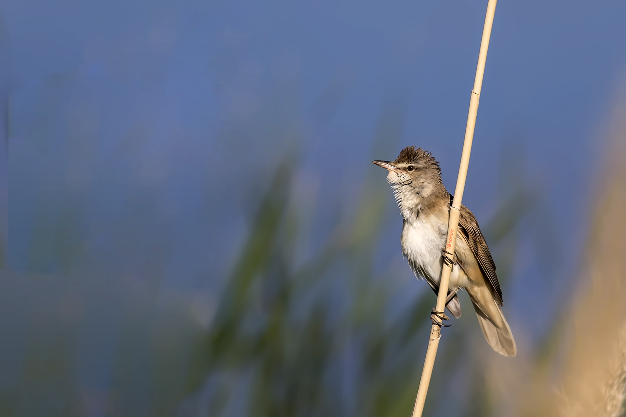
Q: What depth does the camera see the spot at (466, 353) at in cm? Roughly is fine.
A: The spot at (466, 353) is at a depth of 53 centimetres.
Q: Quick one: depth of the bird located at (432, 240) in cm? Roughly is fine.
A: The range from the camera to the bird located at (432, 240) is 51 centimetres.
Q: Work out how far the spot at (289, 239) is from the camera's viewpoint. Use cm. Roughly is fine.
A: The estimated depth of the spot at (289, 239) from the camera is 51 centimetres.
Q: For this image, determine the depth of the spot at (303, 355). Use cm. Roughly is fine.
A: The depth of the spot at (303, 355) is 52 centimetres.
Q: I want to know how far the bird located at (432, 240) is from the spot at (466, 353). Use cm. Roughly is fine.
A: The direct distance between the bird located at (432, 240) and the spot at (466, 353) works out to 9 centimetres.
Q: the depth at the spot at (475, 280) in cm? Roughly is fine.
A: The camera is separated from the spot at (475, 280) by 54 centimetres.
